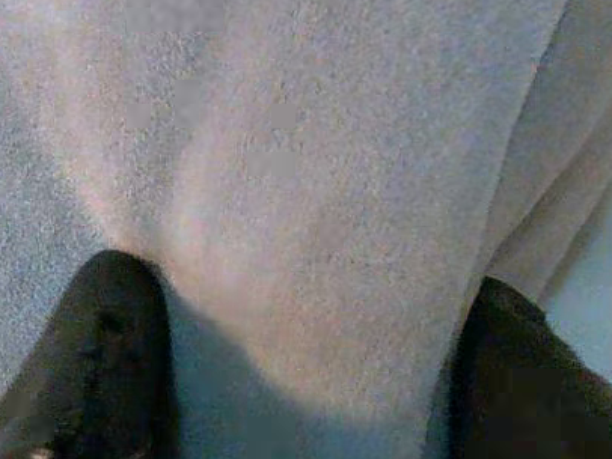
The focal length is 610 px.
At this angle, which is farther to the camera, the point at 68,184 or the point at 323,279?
the point at 68,184

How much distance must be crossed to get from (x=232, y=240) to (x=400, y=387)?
27 millimetres

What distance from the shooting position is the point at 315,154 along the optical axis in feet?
0.234

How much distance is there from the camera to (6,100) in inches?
3.79

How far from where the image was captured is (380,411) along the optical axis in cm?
7.5

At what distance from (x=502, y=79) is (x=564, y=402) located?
0.035 meters

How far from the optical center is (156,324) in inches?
3.14

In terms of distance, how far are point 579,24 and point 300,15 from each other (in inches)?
1.21

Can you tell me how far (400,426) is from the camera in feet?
0.249

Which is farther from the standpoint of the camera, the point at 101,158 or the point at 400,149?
the point at 101,158

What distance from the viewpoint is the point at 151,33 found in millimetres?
82

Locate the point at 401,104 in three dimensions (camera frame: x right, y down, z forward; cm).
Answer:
(1.0, -1.3, 6.8)

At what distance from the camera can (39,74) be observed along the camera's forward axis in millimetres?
92

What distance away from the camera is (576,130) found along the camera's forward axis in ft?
0.250

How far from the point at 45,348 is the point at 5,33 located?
55mm

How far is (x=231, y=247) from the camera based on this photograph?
3.04 inches

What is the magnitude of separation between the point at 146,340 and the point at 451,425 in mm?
40

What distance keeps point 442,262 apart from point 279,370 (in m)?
0.024

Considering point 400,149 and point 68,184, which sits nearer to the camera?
point 400,149

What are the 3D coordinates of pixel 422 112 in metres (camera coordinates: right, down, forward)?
(0.012, -0.013, 0.068)

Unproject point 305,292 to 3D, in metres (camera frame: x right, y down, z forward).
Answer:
(0.000, 0.008, 0.073)
